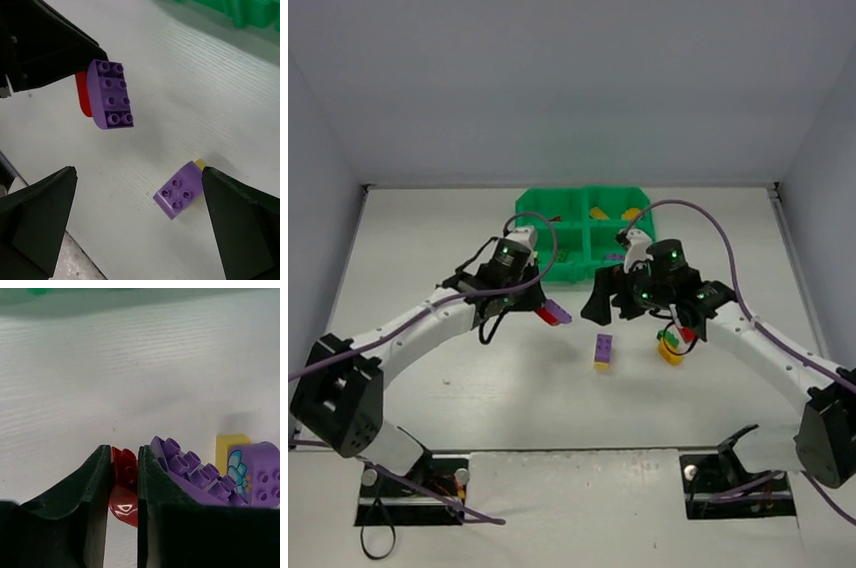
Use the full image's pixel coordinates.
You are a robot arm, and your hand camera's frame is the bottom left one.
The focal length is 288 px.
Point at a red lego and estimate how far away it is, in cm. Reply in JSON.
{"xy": [123, 485], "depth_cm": 13.3}
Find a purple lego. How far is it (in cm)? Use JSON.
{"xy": [193, 470], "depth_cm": 15.0}
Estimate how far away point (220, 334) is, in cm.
27.2
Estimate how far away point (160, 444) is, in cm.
15.3
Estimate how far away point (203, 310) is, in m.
0.263
